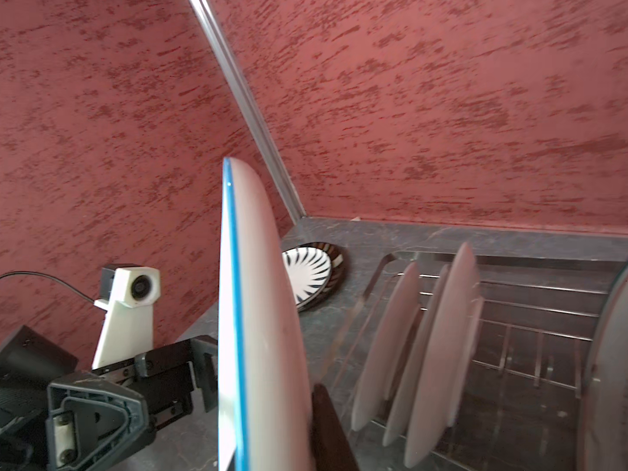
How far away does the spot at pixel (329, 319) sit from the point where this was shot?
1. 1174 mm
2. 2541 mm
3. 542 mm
3. 542 mm
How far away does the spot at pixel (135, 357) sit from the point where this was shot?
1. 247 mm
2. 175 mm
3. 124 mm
1. 247 mm
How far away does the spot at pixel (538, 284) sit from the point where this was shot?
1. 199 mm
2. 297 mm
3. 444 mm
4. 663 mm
3. 444 mm
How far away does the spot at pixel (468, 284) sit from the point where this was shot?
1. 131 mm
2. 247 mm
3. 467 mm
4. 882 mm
2. 247 mm
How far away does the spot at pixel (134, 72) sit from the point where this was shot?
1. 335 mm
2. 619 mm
2. 619 mm
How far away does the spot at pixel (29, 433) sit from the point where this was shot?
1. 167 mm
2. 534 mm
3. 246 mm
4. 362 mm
3. 246 mm
